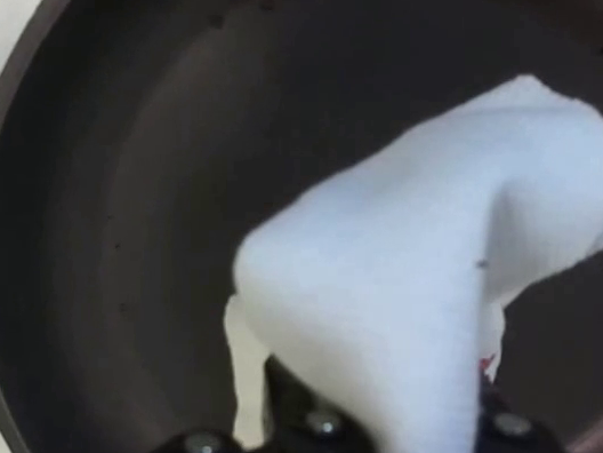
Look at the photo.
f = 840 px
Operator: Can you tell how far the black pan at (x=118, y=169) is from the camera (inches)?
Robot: Around 12.9 inches.
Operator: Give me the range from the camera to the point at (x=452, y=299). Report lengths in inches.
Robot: Around 5.2 inches.
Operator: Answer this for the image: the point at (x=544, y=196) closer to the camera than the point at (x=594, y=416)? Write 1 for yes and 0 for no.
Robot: 1
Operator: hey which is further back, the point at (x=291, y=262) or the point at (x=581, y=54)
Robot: The point at (x=581, y=54).
